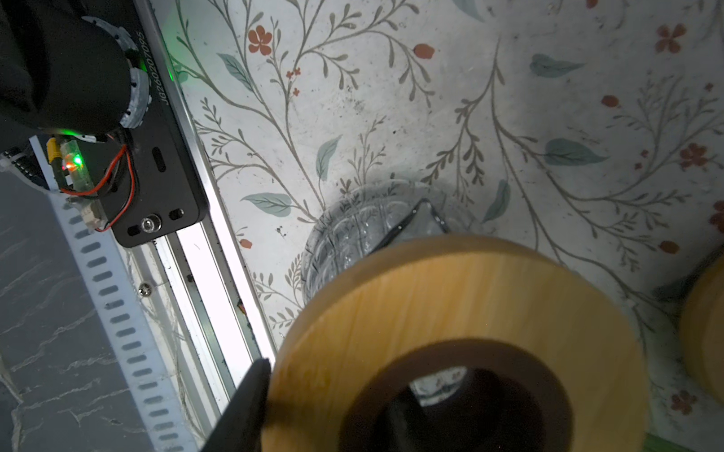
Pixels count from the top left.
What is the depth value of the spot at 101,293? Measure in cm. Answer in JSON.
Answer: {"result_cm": 21.2}
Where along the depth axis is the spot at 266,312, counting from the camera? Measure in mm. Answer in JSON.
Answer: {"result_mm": 211}
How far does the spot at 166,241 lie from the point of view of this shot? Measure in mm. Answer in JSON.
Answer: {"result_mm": 203}
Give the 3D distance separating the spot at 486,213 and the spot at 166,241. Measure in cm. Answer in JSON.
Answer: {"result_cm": 21.5}
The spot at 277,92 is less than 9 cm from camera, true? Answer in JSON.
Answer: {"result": false}
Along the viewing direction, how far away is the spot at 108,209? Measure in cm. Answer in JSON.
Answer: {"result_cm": 18.8}
